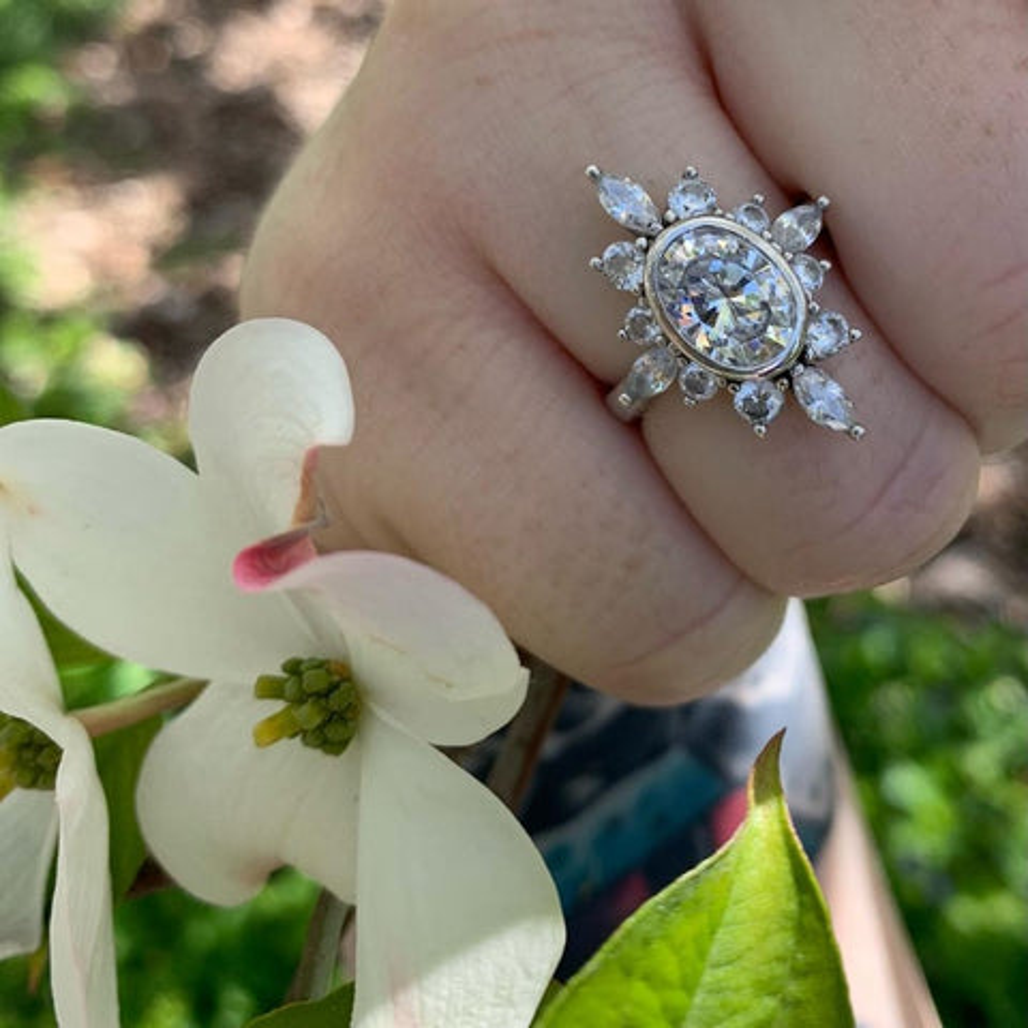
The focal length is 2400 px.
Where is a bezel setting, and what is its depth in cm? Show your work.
Location: (724, 303)
Edge pixels: (594, 165), (853, 437)
Span in pixels = √((853 − 594)² + (437 − 165)²) = 376 px
Physical span ≈ 2.5 cm
Depth = focal length × physical span / span in pixels = 2400 × 2.5 / 376 = 16.0 cm
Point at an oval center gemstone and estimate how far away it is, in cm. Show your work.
Location: (727, 298)
Edge pixels: (660, 234), (793, 363)
Span in pixels = √((793 − 660)² + (363 − 234)²) = 185 px
Physical span ≈ 1.2 cm
Depth = focal length × physical span / span in pixels = 2400 × 1.2 / 185 = 15.6 cm
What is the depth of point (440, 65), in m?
0.166
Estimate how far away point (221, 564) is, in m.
0.137
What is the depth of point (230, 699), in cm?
14.6
